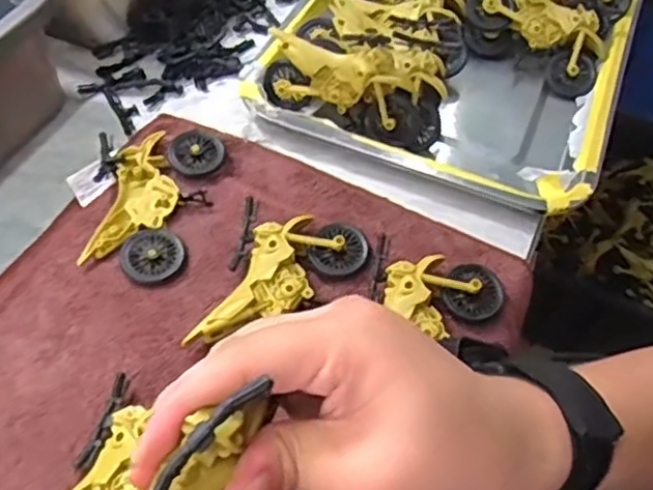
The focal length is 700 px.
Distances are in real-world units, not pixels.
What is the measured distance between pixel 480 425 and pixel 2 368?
0.283m

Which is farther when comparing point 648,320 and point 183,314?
point 648,320

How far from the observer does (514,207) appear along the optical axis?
461mm

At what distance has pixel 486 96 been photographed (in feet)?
1.739

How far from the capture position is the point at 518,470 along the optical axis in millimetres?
233

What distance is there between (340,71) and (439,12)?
0.111 meters

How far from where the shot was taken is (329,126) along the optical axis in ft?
1.590

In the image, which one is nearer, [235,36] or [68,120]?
[68,120]

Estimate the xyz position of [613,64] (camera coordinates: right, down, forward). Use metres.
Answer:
(0.224, -0.141, 0.531)

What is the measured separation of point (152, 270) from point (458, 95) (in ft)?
0.885

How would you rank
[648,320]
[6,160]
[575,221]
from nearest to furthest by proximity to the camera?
1. [6,160]
2. [648,320]
3. [575,221]

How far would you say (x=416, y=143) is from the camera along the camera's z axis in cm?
49.1

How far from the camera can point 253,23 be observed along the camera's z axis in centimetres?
57.6

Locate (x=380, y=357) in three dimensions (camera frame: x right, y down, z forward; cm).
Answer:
(1.7, 3.5, 22.0)

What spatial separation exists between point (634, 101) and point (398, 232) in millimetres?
984

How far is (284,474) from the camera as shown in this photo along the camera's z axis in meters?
0.220

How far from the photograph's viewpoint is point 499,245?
461 millimetres

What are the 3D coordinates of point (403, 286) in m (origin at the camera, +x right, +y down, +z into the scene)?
(0.045, 0.024, 0.411)

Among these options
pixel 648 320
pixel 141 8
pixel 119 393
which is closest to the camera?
pixel 119 393

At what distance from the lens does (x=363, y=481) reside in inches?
8.64

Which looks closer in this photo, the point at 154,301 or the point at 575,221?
the point at 154,301

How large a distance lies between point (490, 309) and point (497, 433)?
0.183 m

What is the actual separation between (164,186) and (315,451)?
28.2cm
